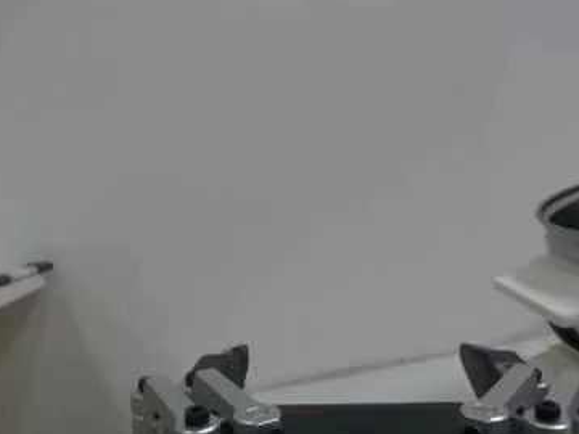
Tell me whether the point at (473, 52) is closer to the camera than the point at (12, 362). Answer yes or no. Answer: Yes
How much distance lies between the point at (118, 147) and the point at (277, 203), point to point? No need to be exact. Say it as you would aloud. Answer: Twenty centimetres
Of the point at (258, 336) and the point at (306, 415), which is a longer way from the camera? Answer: The point at (258, 336)
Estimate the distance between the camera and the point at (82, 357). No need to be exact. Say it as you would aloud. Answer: Seventy centimetres
